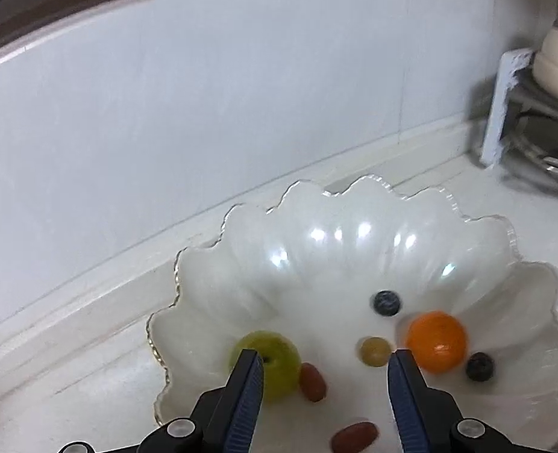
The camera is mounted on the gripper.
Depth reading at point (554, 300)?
203 mm.

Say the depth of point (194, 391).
209 mm.

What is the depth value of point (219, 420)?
78 mm.

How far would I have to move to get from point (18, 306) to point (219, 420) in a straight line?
274 mm.

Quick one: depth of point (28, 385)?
264 mm.

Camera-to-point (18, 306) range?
254 mm.

